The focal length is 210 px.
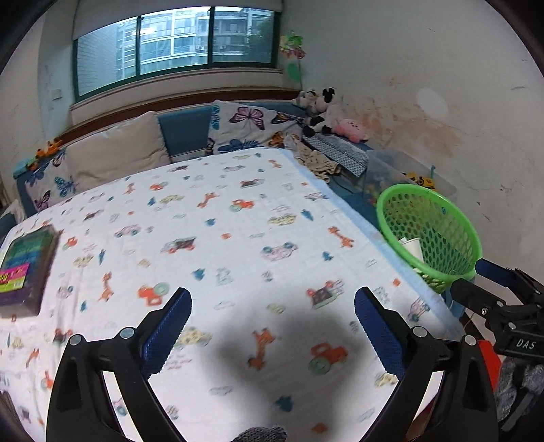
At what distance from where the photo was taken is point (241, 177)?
1.520 ft

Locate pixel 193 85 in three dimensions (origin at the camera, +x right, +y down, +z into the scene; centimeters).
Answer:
(-67.7, -127.6, 140.8)

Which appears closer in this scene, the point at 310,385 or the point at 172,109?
the point at 310,385

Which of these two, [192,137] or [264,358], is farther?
[192,137]

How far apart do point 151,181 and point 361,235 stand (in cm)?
47.8

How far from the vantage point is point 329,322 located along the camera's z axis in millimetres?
221

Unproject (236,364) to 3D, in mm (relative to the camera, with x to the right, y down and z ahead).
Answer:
(-35, 136, 180)

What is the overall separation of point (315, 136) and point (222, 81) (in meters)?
1.056

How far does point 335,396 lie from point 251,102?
153.9 cm

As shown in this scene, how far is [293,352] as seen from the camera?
7.62 inches

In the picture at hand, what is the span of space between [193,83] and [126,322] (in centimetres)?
191.0

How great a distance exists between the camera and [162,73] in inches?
50.56

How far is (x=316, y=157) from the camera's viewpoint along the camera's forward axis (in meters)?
1.129

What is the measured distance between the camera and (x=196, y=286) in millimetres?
248

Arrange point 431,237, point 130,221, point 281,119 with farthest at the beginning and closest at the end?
point 281,119, point 431,237, point 130,221

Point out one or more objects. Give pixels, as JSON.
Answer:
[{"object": "book", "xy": [26, 265]}]

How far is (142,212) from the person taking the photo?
1.155 feet

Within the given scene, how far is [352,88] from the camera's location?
3.474 ft
